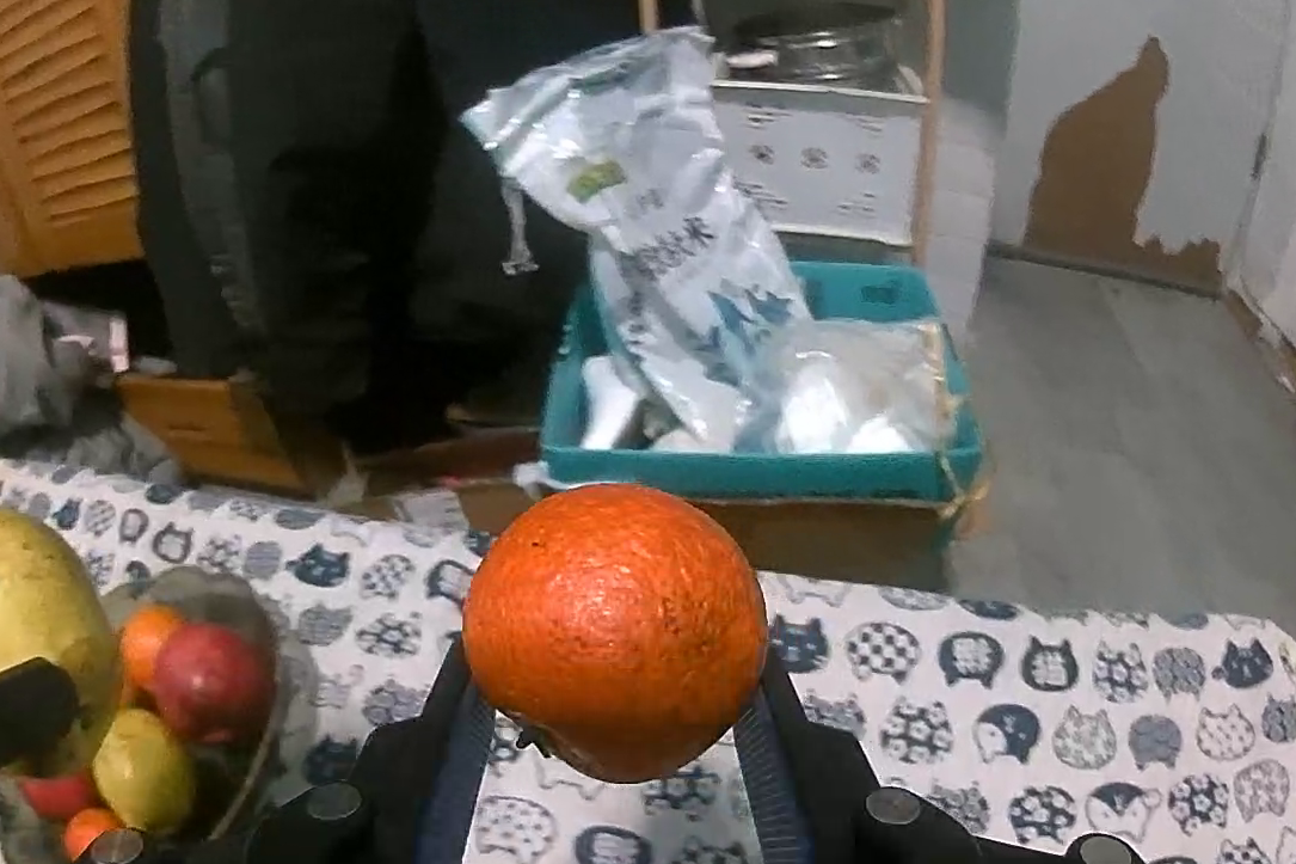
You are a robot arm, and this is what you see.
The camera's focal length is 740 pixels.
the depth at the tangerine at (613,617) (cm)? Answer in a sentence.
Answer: The tangerine at (613,617) sits 9.0 centimetres from the camera.
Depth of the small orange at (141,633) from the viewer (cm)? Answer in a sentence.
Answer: The camera sees the small orange at (141,633) at a depth of 37.8 centimetres.
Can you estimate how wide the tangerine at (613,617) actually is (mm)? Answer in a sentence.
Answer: The tangerine at (613,617) measures 42 millimetres across.
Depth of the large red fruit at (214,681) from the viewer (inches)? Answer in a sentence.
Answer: From the lens, the large red fruit at (214,681) is about 13.4 inches away.
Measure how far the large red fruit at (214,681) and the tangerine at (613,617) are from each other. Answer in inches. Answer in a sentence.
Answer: Taking depth into account, the large red fruit at (214,681) and the tangerine at (613,617) are 13.3 inches apart.
